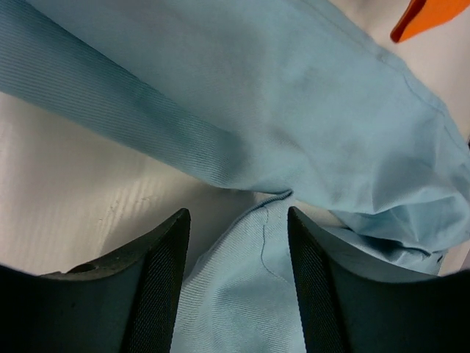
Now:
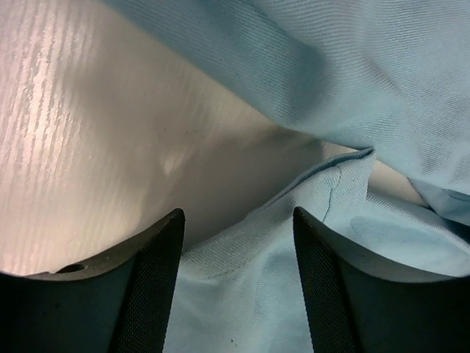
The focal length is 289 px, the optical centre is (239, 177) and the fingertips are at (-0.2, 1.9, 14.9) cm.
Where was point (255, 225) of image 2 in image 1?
[207, 265]
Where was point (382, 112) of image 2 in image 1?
[292, 166]
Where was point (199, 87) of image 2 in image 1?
[142, 168]
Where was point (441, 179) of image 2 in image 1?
[348, 206]
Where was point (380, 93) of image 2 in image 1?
[287, 152]
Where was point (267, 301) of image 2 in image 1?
[224, 334]
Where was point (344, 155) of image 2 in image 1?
[269, 198]
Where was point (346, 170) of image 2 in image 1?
[272, 209]
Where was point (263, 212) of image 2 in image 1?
[212, 252]
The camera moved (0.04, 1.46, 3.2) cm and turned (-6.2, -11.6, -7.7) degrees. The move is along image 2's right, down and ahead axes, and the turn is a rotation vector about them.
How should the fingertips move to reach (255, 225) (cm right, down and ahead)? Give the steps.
Same point in image 1: (207, 265)
Lens distortion: too large to triangulate
Depth ≈ 16.0 cm
Right of the camera = (x − centre x) × depth / focal length = (255 − 239) × 16.0 / 289 = 0.9 cm
Down from the camera = (y − centre y) × depth / focal length = (225 − 177) × 16.0 / 289 = 2.7 cm
Offset = (right, down, depth) − fingertips = (0.9, 2.7, 16.0) − (-0.2, 1.9, 14.9) = (1.1, 0.8, 1.1) cm
Is that point where the fingertips would close? maybe
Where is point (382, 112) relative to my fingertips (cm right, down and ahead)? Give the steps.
Same point in image 1: (292, 166)
Lens distortion: small
Corrected for the turn = (292, 166) rotated by (6.2, 11.6, 7.7) degrees = (360, 145)
Shift in y = 145 − 112 = 33 px
Pixels from centre = 145 − 177 = -32 px
Depth = (focal length × move down − pixels from centre × move ahead) / shift = (289 × 1.46 − (-32) × 3.2) / 33 = (421.94 − (-102.4)) / 33 = 524.34 / 33 = 15.9 cm
Right of the camera = (x − centre x) × depth / focal length = (382 − 239) × 15.9 / 289 = 7.9 cm
Down from the camera = (y − centre y) × depth / focal length = (112 − 177) × 15.9 / 289 = -3.6 cm
Offset = (right, down, depth) − fingertips = (7.9, -3.6, 15.9) − (-0.2, 1.9, 14.9) = (8.1, -5.5, 1.0) cm
Is that point where the fingertips would close? no
